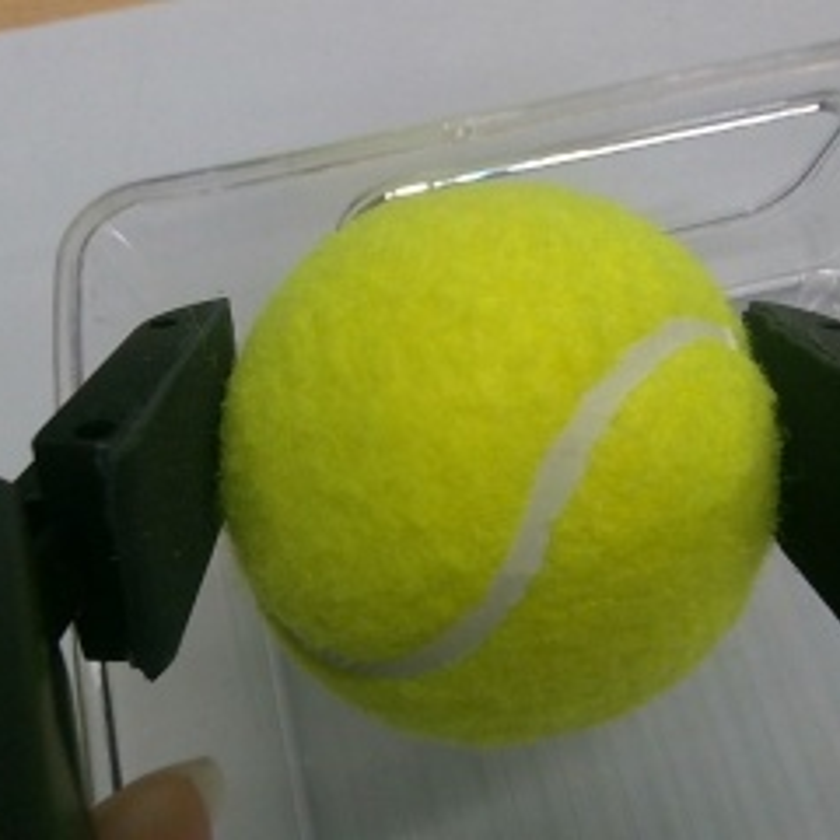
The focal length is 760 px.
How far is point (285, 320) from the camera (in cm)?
9.0
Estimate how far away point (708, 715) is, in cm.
14.2
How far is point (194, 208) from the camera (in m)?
0.106
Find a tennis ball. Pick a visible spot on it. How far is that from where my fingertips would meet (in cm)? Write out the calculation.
Where the fingertips would meet: pixel (471, 387), depth ≈ 10.8 cm
Tennis ball: pixel (502, 432), depth ≈ 7.5 cm
Forward = object depth − fingertip depth = 7.5 − 10.8 = -3.3 cm
Right of the fingertips ≈ 0.2 cm
Down from the fingertips ≈ 0.6 cm
Distance = √(forward² + right² + down²) = √((-3.3)² + 0.2² + 0.6²) = 3.4 cm
